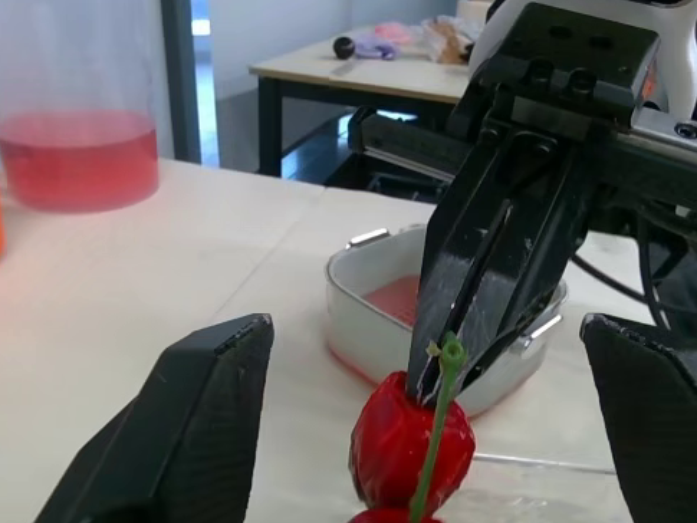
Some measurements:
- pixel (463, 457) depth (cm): 10
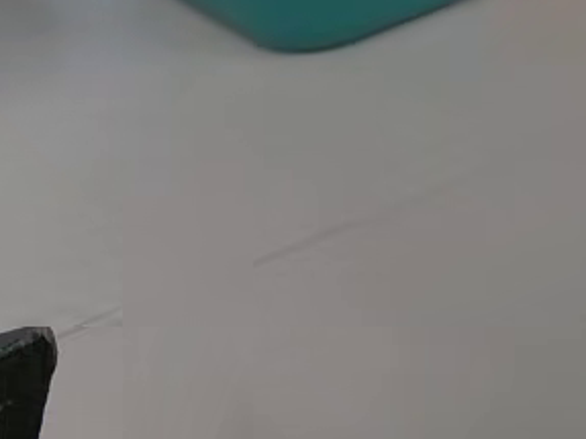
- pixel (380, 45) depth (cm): 40
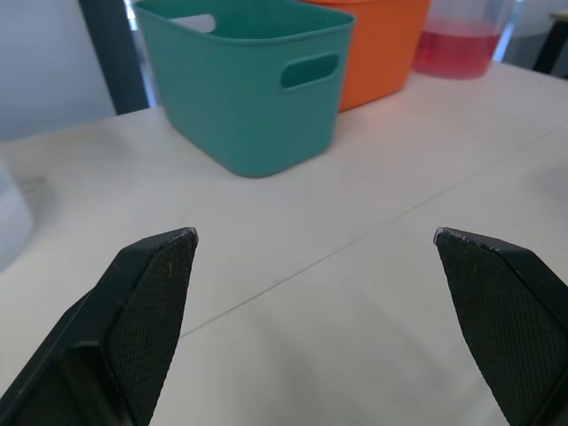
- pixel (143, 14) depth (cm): 38
